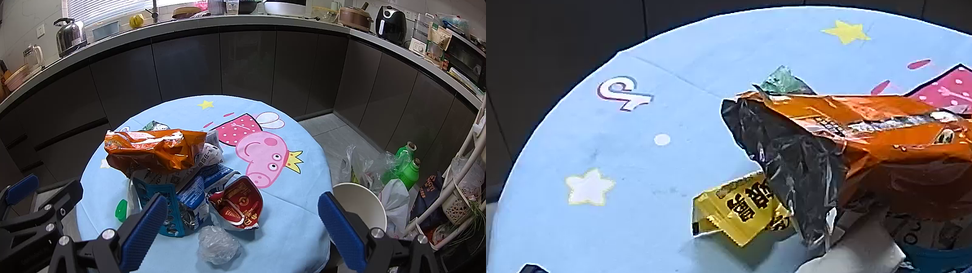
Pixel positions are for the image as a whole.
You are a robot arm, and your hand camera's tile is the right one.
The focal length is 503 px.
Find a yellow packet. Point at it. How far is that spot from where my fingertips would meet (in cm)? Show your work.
Where the fingertips would meet: pixel (760, 266), depth ≈ 13.1 cm
Yellow packet: pixel (741, 211), depth ≈ 31.4 cm
Ahead = object depth − fingertip depth = 31.4 − 13.1 = 18.3 cm
Right of the fingertips ≈ -1.2 cm
Down from the fingertips ≈ 1.3 cm
Distance = √(ahead² + right² + down²) = √(18.3² + (-1.2)² + 1.3²) = 18.4 cm
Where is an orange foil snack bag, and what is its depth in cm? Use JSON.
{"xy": [904, 158], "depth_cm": 18.6}
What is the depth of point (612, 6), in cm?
88.9
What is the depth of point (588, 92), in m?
0.448
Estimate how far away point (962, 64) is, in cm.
50.3
